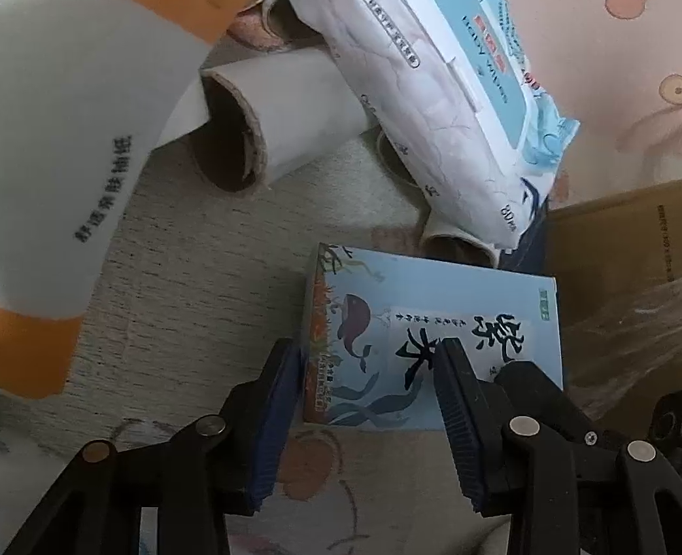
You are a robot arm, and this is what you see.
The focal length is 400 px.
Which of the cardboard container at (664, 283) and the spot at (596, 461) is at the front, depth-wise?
spot at (596, 461)

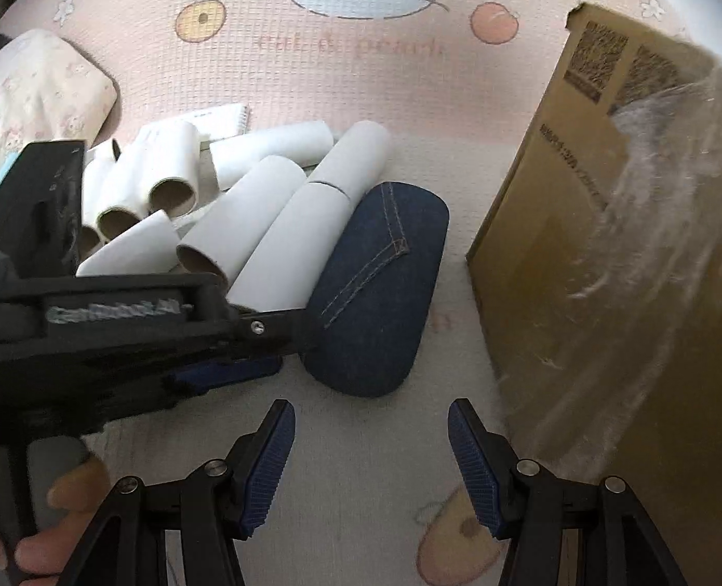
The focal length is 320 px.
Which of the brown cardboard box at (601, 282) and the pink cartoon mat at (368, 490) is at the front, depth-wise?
brown cardboard box

